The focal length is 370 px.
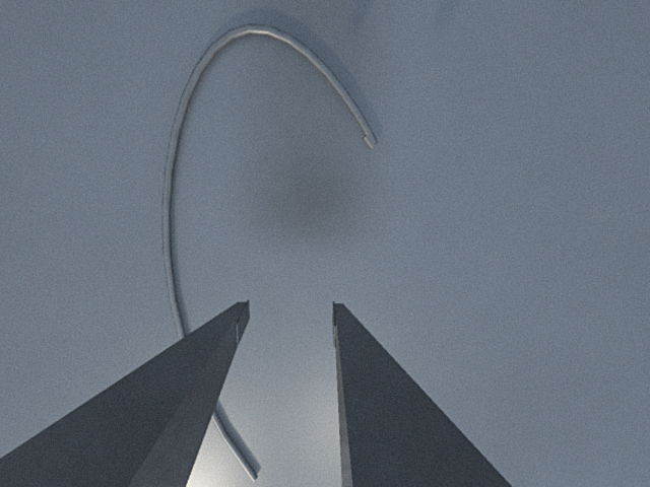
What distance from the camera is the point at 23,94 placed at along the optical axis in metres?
0.154

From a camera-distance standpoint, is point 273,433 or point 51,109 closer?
point 51,109

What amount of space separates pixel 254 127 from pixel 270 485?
0.640 ft

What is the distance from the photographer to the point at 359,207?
167 millimetres

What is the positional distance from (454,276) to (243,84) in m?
0.129

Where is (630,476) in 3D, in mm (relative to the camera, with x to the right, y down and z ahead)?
(174, 133, 209)

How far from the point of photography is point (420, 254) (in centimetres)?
17.3

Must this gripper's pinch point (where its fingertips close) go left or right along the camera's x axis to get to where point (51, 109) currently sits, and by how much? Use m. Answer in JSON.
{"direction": "left", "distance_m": 0.104}

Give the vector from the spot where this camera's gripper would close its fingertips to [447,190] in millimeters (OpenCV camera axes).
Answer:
(67, -47, 41)

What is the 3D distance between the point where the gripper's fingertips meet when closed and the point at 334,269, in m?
0.054

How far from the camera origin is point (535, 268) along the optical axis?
17.6 cm

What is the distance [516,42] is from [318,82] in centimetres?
8.2

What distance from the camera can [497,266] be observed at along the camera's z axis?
17.5cm

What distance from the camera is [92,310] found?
0.590ft

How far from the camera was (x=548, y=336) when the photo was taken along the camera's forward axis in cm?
18.5

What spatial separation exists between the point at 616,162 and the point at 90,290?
0.820 ft

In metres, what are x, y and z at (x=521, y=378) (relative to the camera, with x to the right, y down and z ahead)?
(0.103, 0.071, 0.192)

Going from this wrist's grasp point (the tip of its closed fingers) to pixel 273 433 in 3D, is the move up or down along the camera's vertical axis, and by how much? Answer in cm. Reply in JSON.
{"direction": "down", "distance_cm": 8.1}

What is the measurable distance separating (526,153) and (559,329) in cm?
9.1

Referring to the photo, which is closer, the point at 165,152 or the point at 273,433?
the point at 165,152

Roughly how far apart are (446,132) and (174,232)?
13.0 cm

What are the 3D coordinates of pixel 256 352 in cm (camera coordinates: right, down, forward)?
(-3.5, 5.6, 18.7)

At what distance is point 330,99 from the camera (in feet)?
0.509

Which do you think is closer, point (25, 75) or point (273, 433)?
point (25, 75)

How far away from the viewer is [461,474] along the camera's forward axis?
0.051 m
